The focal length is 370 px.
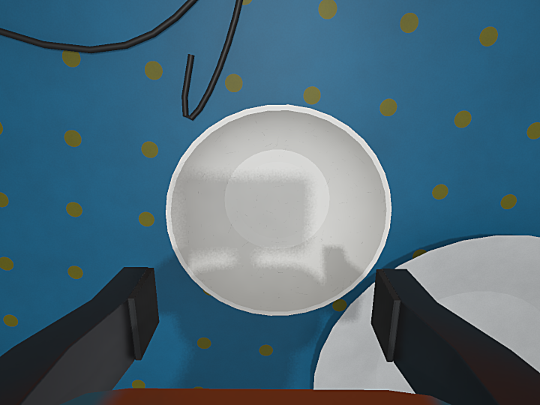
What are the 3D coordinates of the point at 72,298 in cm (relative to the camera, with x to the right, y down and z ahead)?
(-15.5, 7.5, 29.1)

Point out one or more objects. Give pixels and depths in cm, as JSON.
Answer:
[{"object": "bowl", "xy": [278, 210], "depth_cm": 26.5}, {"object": "plate", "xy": [463, 285], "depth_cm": 28.3}]

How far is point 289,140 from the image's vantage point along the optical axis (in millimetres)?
243

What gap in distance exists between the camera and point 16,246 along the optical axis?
276 millimetres

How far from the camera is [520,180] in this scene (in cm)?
26.4

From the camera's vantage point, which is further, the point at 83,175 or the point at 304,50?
the point at 83,175

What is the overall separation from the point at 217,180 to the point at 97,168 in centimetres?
8.5

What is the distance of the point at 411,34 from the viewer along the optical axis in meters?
0.23

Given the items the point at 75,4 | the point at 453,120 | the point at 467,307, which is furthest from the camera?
the point at 467,307

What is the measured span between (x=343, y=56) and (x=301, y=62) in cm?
2.7

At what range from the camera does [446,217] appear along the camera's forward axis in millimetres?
272

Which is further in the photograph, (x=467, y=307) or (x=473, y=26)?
(x=467, y=307)

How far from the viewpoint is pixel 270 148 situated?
0.25m

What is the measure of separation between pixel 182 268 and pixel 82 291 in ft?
0.27

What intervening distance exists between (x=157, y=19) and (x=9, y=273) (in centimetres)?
21.8

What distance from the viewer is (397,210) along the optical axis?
0.887 ft

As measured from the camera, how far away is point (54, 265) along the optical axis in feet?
0.92

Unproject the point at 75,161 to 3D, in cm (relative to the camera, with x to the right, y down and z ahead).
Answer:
(-13.4, -2.8, 25.6)
